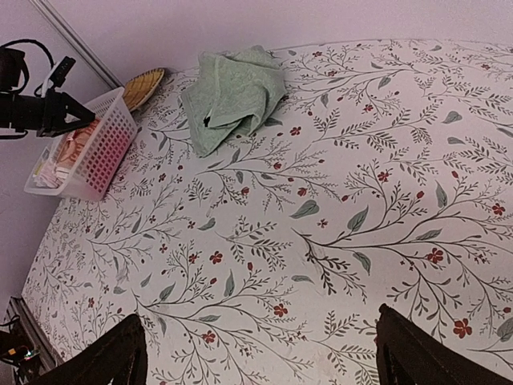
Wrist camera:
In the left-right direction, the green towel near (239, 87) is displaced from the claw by 29 mm to the left.
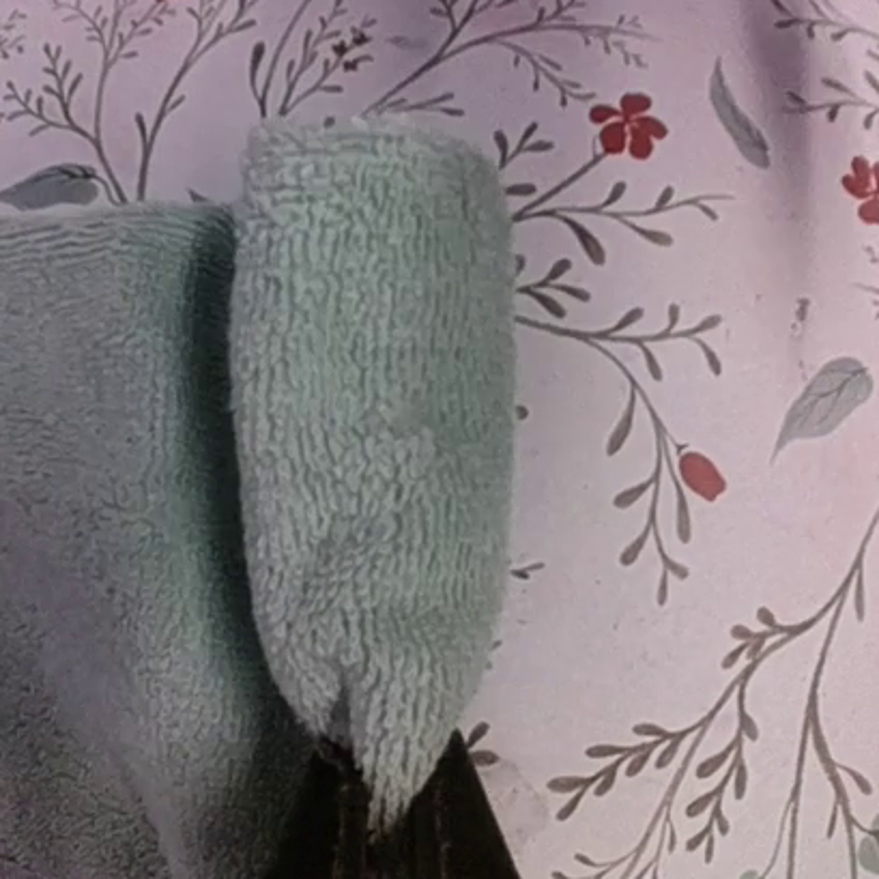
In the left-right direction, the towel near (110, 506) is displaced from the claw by 47 mm to the left.
